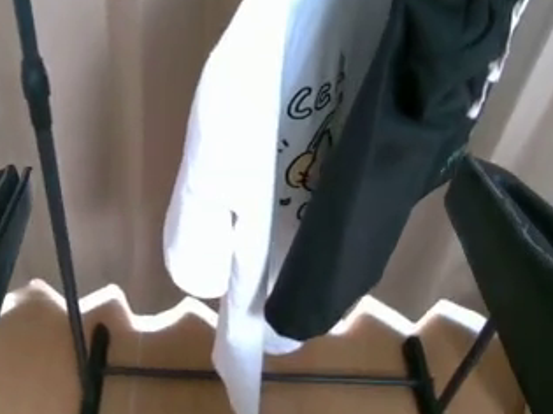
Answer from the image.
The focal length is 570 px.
The nearer to the camera, of point column 90, row 195 and point column 325, row 32, is point column 325, row 32.
Of the pair point column 192, row 367 and point column 181, row 51, the one farther out is point column 192, row 367.
Measured from the camera, point column 343, row 281 is 617 mm away.
The photo places point column 202, row 244 at a depth of 540 mm.
Point column 204, row 202 sits 516 mm from the camera.
As the crow flies, point column 343, row 281 to point column 90, row 195 is 692 mm.
The direct distance between point column 181, row 51 and point column 202, row 244 works out to 475 mm.
Straight-line distance, point column 325, row 32 to point column 204, row 202: 233 mm.
